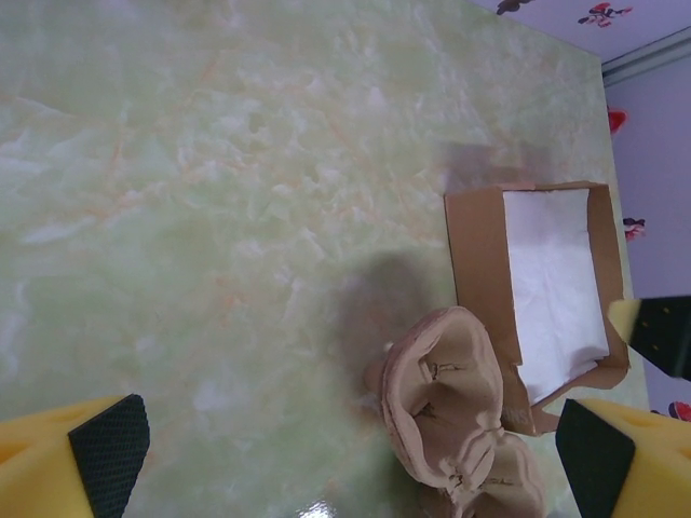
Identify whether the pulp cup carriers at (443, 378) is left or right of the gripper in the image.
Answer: Right, no doubt.
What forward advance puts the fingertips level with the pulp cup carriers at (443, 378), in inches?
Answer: 6.9 inches ahead.
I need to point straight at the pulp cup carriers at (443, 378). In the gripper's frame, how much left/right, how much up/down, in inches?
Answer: It's 2.8 inches right and 6.7 inches down in the gripper's frame.
